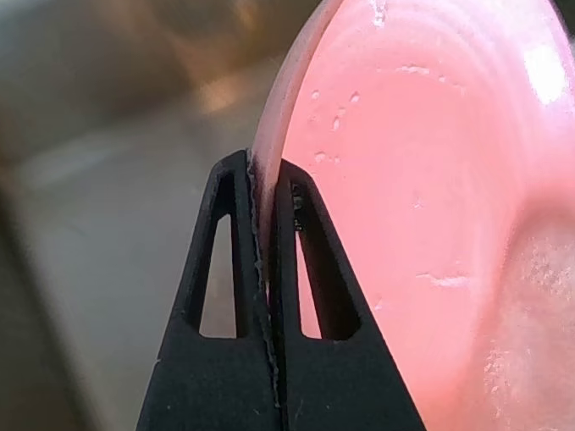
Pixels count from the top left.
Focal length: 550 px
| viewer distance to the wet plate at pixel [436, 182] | 206 mm |
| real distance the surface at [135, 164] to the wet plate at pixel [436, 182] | 330 mm |
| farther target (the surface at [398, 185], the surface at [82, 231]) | The surface at [82, 231] |
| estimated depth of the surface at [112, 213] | 461 mm |
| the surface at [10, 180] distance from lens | 424 mm |
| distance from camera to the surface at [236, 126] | 507 mm |
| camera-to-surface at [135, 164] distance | 476 mm |
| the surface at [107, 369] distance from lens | 423 mm |
